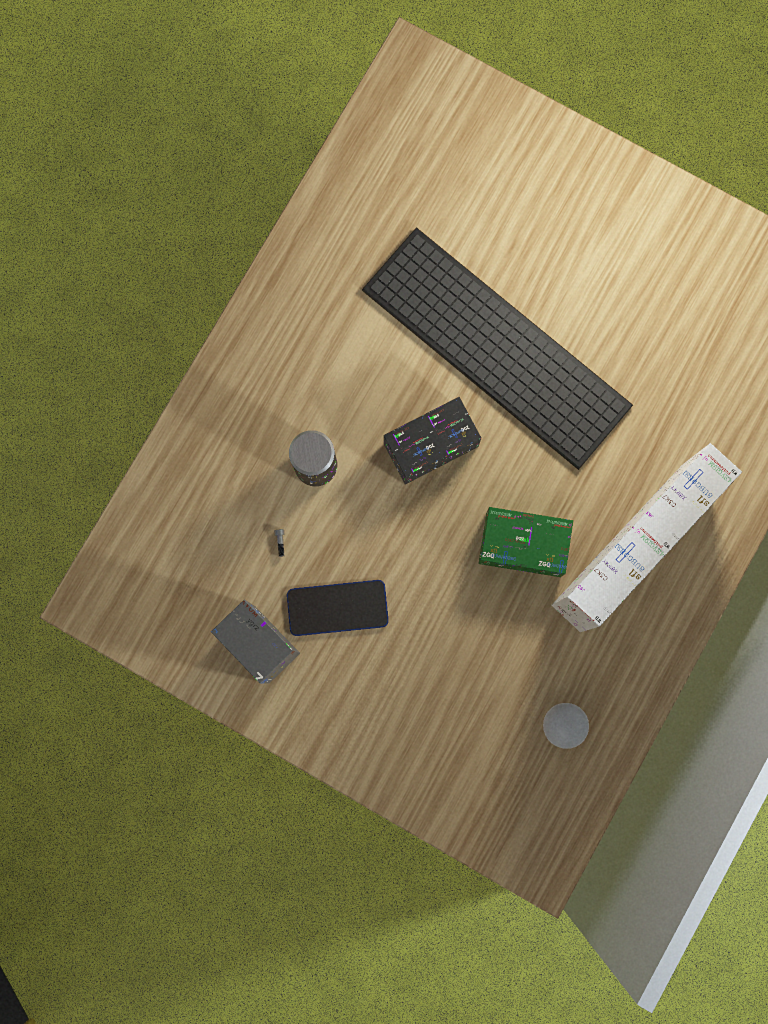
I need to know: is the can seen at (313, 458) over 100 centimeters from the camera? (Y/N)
Y

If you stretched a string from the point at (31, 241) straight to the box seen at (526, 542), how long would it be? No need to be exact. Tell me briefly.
They're about 153 centimeters apart.

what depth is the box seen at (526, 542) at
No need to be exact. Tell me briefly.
208 centimeters, roughly.

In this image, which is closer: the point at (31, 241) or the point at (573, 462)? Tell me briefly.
I'd say the point at (573, 462).

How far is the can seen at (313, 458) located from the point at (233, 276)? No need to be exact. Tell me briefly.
About 114 centimeters, straight-line.

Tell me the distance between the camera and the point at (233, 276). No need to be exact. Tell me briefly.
Looks like 307 centimeters.

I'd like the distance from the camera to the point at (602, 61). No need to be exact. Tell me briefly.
Estimated at 312 centimeters.

